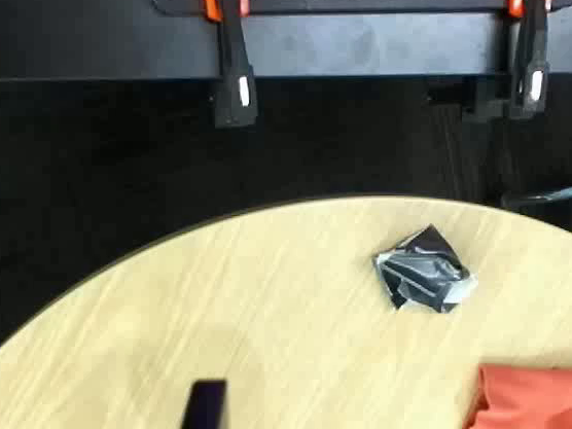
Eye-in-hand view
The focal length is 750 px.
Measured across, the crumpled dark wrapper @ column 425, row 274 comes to 65mm.
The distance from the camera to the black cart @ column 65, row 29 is 543mm.
